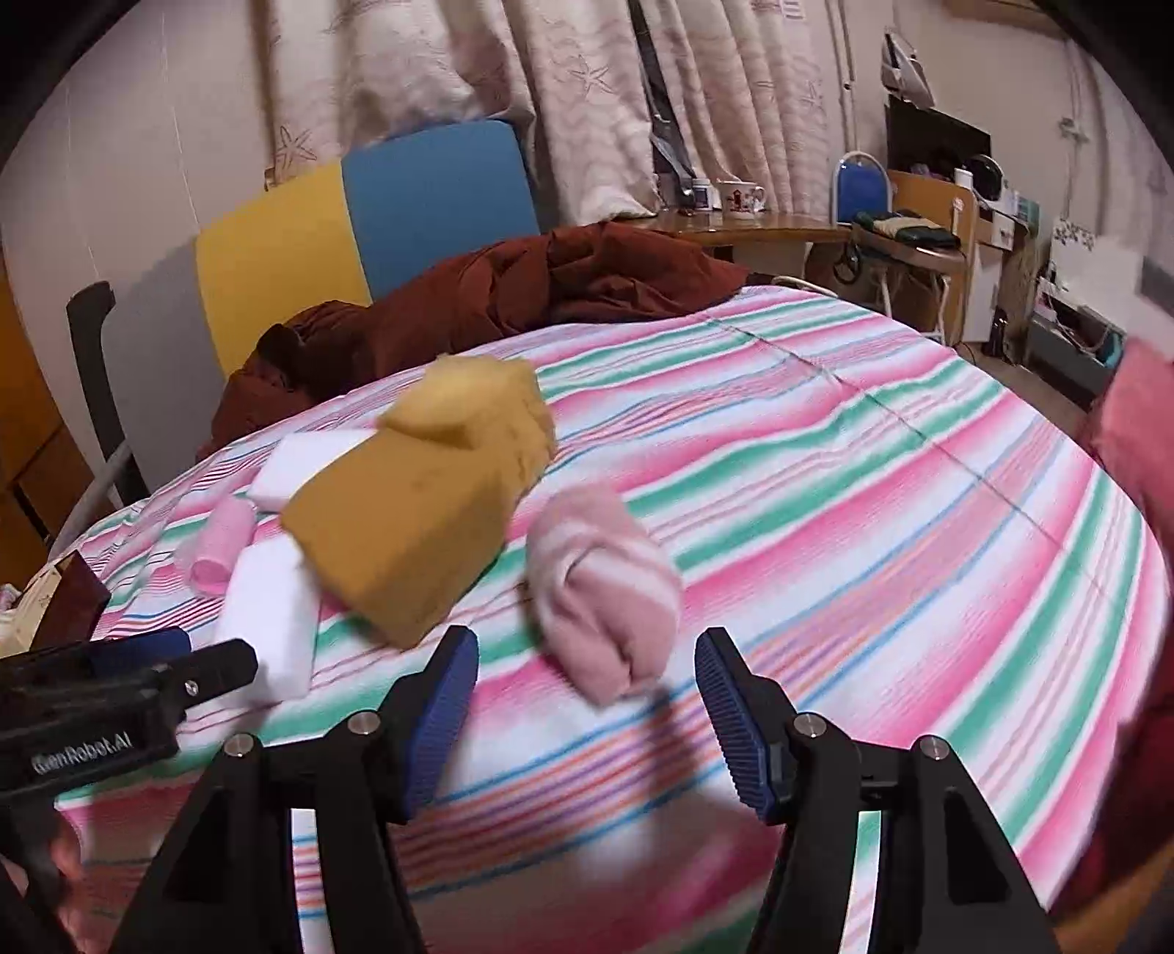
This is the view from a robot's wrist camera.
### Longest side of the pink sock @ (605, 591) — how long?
2.9 inches

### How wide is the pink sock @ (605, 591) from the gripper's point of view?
1.9 inches

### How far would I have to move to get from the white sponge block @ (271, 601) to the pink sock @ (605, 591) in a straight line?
6.5 inches

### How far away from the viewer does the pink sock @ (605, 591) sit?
5.6 inches

